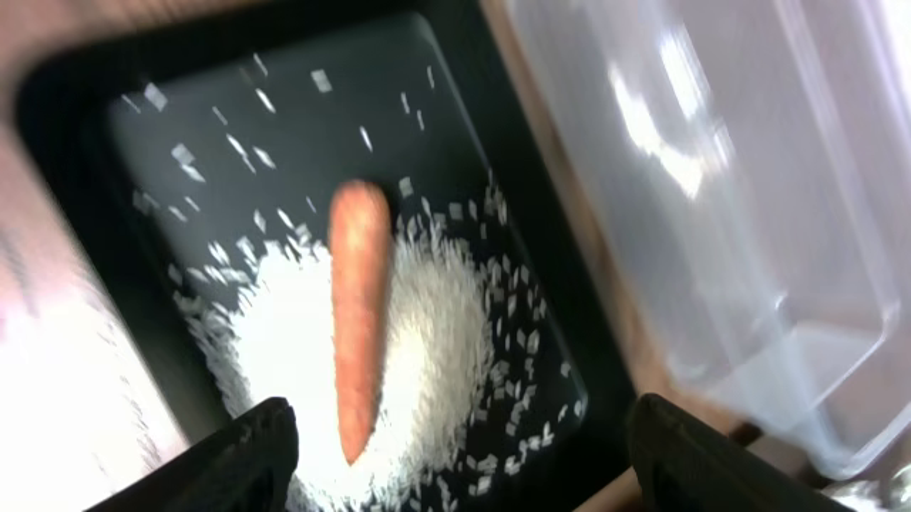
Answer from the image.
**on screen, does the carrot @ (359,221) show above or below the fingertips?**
above

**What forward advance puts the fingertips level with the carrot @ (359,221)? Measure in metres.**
0.118 metres

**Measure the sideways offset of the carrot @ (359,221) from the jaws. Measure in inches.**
1.7 inches to the left

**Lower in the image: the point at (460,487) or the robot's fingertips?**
the point at (460,487)

